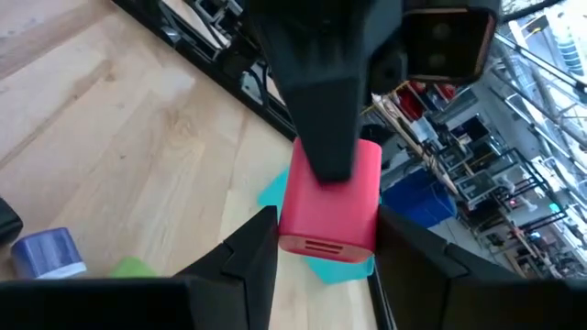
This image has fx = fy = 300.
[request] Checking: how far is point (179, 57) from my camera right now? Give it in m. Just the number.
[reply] 0.460
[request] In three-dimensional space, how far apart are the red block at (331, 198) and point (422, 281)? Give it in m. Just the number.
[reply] 0.036
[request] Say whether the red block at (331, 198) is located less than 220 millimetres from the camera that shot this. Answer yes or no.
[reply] Yes
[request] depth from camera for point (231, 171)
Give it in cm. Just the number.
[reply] 40.3
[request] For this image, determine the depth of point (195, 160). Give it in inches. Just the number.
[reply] 14.3
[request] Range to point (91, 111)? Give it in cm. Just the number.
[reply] 29.4
